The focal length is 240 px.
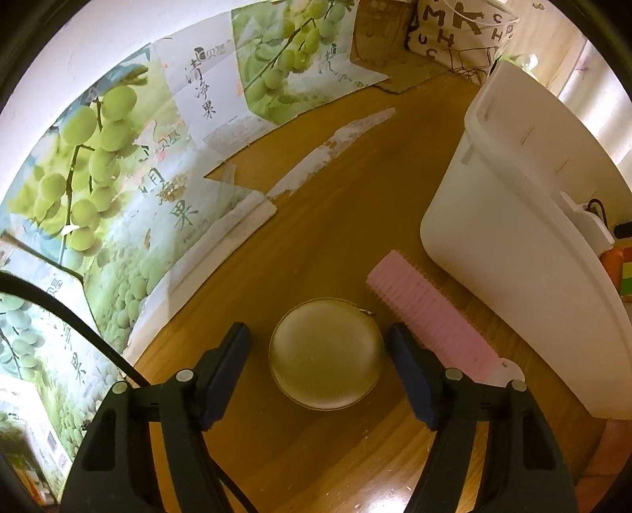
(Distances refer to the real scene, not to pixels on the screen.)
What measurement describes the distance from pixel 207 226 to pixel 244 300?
0.184 feet

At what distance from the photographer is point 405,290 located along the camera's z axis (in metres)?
0.107

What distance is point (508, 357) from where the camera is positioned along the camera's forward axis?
112 mm

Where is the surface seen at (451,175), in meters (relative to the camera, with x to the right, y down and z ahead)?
(0.057, -0.037, 0.087)

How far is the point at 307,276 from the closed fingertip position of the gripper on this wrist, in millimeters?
28

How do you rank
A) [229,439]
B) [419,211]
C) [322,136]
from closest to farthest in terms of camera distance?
1. [229,439]
2. [419,211]
3. [322,136]

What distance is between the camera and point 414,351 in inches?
3.41

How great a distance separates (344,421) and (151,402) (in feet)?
0.299

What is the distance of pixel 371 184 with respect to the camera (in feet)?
0.514

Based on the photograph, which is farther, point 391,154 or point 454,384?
point 391,154

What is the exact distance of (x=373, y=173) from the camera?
16.0cm

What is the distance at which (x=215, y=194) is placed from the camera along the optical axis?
0.153m

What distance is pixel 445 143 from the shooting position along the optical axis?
0.581 feet

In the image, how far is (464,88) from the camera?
0.761ft

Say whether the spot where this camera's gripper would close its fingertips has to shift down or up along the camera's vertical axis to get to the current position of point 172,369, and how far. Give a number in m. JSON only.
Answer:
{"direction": "down", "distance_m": 0.027}

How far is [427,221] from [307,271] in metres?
0.072

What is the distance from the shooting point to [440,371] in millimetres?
74

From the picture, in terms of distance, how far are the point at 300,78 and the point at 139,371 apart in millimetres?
287

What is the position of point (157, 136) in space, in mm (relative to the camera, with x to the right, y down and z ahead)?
(-117, -93, 131)

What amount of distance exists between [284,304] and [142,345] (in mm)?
96

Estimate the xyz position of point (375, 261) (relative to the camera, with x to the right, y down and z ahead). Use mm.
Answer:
(34, -1, 137)

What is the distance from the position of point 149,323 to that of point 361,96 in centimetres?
26.4

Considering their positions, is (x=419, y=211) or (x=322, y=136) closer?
(x=419, y=211)

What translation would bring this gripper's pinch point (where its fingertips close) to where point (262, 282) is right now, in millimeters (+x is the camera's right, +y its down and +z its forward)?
(-30, -24, 2)

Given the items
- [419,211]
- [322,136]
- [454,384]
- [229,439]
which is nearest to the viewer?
[454,384]

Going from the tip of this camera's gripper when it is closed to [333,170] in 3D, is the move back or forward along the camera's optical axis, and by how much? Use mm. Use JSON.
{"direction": "forward", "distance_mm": 30}

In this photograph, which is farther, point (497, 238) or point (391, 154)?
point (391, 154)
